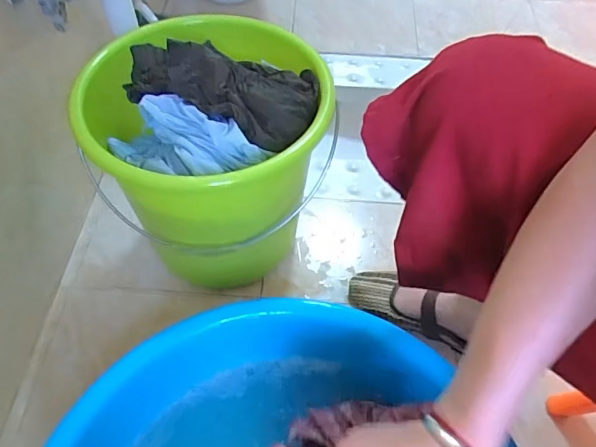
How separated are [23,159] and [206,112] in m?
0.272

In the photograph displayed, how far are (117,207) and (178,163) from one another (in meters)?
0.108

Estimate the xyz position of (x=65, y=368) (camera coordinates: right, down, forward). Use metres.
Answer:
(-0.320, 0.199, 0.669)

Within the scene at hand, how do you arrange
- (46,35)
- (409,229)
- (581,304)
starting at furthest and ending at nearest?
(46,35) → (409,229) → (581,304)

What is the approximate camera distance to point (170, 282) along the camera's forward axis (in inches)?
29.95

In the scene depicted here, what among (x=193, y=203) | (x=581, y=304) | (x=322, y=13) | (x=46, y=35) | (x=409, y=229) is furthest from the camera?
(x=322, y=13)

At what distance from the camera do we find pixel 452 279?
47.6 centimetres

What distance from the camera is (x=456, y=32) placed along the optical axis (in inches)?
47.19

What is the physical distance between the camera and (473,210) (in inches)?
15.95

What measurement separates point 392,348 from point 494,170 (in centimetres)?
26.1

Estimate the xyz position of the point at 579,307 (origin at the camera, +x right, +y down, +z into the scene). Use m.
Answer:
(0.173, 0.052, 0.299)

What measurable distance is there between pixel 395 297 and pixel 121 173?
1.359ft

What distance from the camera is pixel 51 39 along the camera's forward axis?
26.65 inches

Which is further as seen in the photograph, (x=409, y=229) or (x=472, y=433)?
(x=409, y=229)

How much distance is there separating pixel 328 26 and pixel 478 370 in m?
0.999

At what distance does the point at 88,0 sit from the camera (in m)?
0.775

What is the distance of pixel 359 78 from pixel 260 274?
0.542m

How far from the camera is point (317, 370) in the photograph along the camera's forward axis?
1.997 feet

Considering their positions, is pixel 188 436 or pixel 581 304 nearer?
pixel 581 304

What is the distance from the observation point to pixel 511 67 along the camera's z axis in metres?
0.361

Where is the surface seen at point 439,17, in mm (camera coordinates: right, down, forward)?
(344, -500, 1179)

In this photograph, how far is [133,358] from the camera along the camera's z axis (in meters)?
0.545

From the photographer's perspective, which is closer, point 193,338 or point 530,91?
point 530,91
